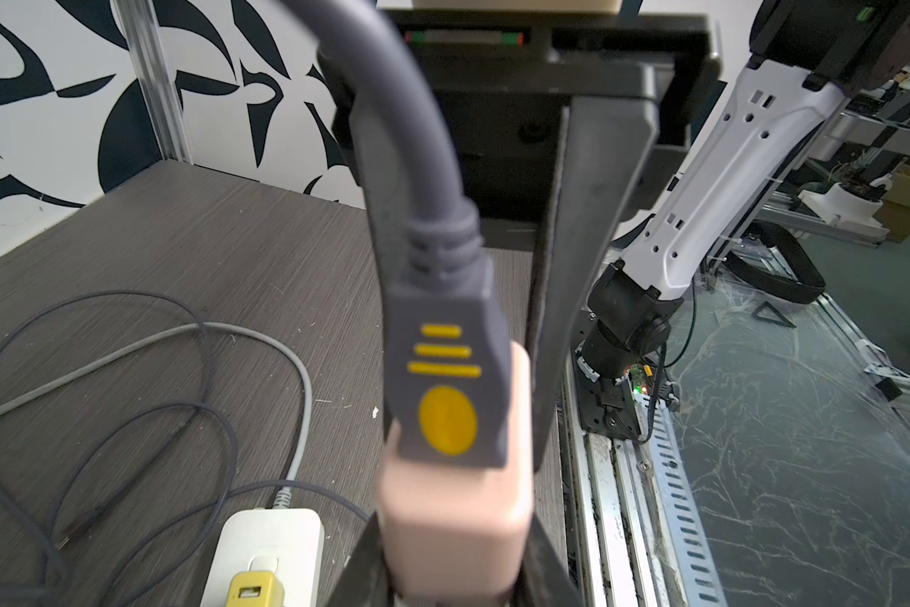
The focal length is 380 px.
The yellow charger at pixel <255, 593> sits on which side of the fingers, left or right?
left

Do we move right or left to line up with the white power strip at pixel <274, 541>?
left

The yellow charger at pixel <255, 593>: how far above or below the gripper axis, as the wrist camera sees it? I need it in mm.
down 159 mm

In the wrist camera image, does the gripper need to move up or down to point straight at the white power strip at pixel <274, 541>?
down

By how much should the gripper move forward to bring its tips level with the yellow charger at pixel <255, 593>? I need it in mm.
76 mm

How far does the hand have to reach forward to get level with the white power strip at pixel <274, 541>? I need it in mm.
126 mm

